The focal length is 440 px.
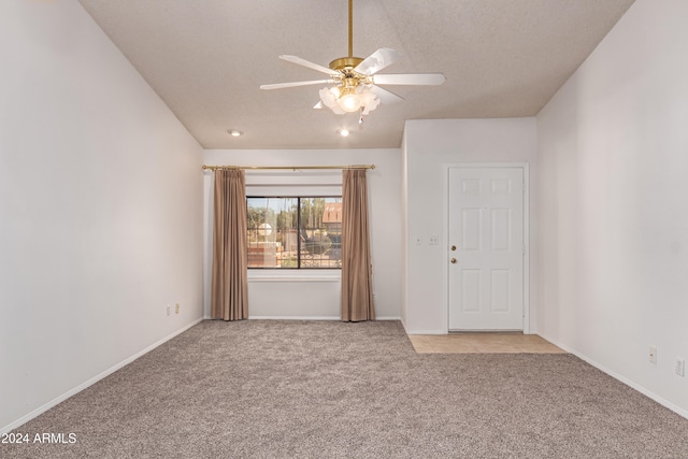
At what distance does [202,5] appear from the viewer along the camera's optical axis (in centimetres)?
348

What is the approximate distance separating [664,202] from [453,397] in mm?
1973

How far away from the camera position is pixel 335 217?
6457mm

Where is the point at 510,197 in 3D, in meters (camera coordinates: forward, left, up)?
(5.24, -1.96, 0.38)

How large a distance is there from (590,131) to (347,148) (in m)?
3.15

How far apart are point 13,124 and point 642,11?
437 cm

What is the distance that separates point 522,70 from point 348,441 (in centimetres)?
370

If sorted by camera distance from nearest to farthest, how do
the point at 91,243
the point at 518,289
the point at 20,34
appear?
the point at 20,34
the point at 91,243
the point at 518,289

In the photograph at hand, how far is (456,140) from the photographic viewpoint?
527cm

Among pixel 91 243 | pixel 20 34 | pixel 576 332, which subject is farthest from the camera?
pixel 576 332

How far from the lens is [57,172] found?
3086 millimetres

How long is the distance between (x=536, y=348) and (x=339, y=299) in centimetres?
267

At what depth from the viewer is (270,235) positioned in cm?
648

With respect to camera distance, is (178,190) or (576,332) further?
(178,190)

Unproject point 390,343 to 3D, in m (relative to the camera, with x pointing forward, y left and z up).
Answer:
(4.79, -0.50, -1.23)

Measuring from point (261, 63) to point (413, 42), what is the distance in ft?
4.65

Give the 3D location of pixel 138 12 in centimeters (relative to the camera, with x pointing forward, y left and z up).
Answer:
(354, 164, 173)

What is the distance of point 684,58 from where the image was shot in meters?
2.88

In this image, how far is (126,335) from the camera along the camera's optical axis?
401 cm

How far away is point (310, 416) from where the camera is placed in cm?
277

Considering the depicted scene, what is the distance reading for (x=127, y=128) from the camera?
4.07 meters

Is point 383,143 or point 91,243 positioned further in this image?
point 383,143

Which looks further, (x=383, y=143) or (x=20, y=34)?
(x=383, y=143)
